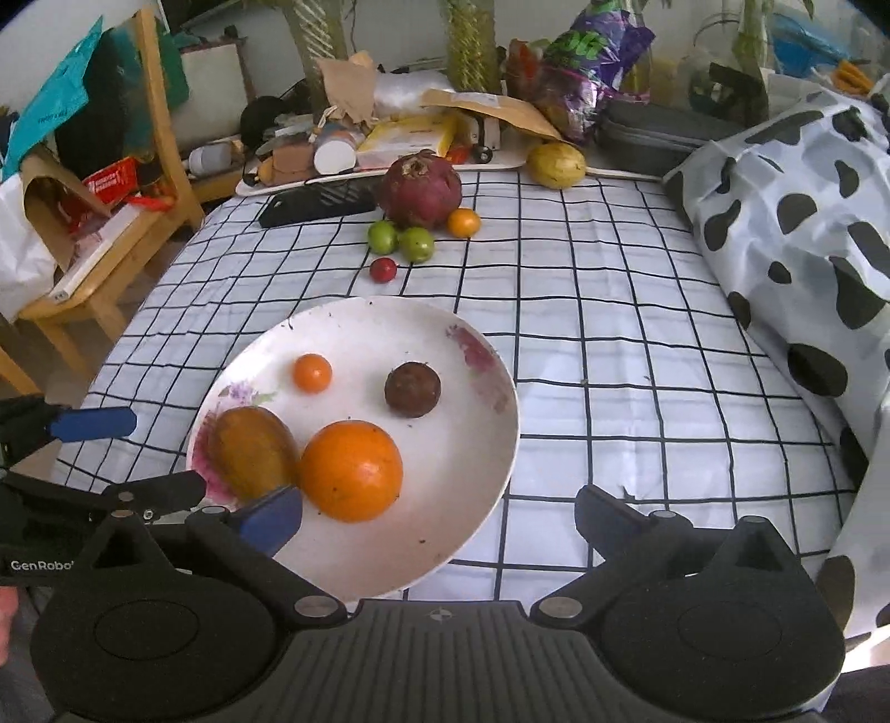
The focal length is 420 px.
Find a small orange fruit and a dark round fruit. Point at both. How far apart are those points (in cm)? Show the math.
Small orange fruit: pixel (313, 373), depth ≈ 26.1 cm
Dark round fruit: pixel (413, 390), depth ≈ 24.0 cm
Difference in the image plane ≈ 6.7 cm
Depth difference = 26.1 − 24.0 = 2.1 cm
Total distance = √(difference in the image plane² + depth difference²) = √(6.7² + 2.1²) = 7.0 cm
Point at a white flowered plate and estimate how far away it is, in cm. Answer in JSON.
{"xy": [473, 445], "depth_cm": 23.2}
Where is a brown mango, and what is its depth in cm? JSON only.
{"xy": [253, 451], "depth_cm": 21.0}
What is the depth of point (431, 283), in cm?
33.6
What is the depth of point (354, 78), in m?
0.457
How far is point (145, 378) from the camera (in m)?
0.317
